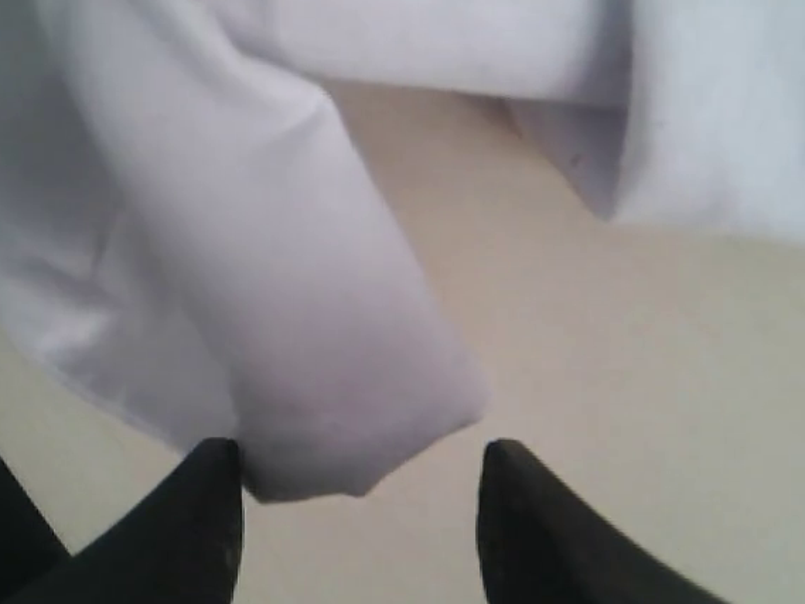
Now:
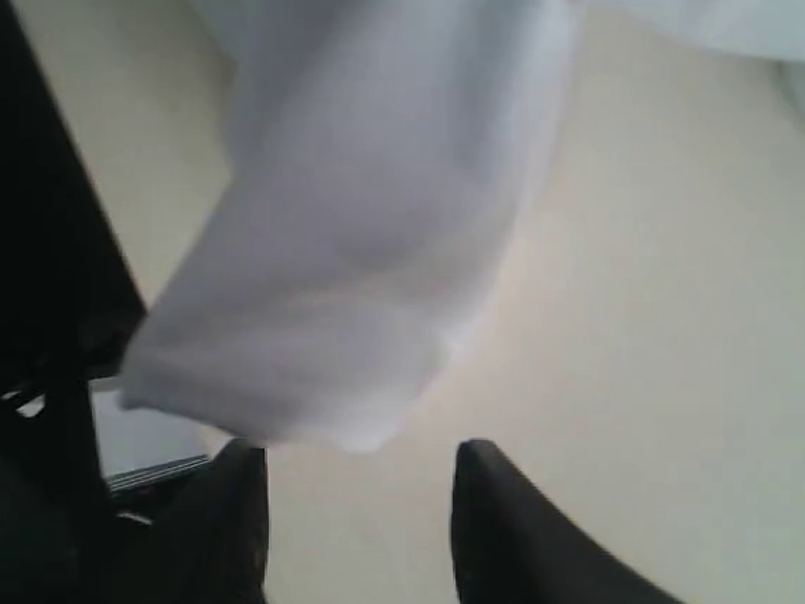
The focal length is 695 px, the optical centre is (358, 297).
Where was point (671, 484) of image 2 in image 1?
[728, 592]
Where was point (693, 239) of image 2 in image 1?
[654, 310]
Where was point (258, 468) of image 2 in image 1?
on the gripper
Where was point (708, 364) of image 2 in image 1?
[719, 444]
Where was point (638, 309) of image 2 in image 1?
[622, 401]
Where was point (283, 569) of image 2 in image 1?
out of view
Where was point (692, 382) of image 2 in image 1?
[709, 469]
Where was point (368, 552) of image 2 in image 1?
out of view
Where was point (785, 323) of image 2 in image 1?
[787, 375]
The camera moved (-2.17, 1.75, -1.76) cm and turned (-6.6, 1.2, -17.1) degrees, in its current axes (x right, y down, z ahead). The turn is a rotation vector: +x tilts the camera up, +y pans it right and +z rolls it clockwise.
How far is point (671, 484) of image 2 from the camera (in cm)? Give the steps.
Same point in image 1: (728, 592)
Lens distortion: small
Corrected for the turn = (728, 592) rotated by (6.6, -1.2, 17.1) degrees = (607, 587)
Shift in y = 587 − 484 = 103 px
Pixels from centre = 587 − 297 = 290 px
Depth = (focal length × move down − pixels from centre × move ahead) / shift = (695 × 1.75 − 290 × (-1.76)) / 103 = (1216.25 − (-510.4)) / 103 = 1726.65 / 103 = 16.8 cm
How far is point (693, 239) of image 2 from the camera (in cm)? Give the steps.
Same point in image 1: (654, 310)
Lens distortion: small
Corrected for the turn = (654, 310) rotated by (6.6, -1.2, 17.1) degrees = (631, 315)
Shift in y = 315 − 239 = 76 px
Pixels from centre = 315 − 297 = 18 px
Depth = (focal length × move down − pixels from centre × move ahead) / shift = (695 × 1.75 − 18 × (-1.76)) / 76 = (1216.25 − (-31.68)) / 76 = 1247.93 / 76 = 16.4 cm
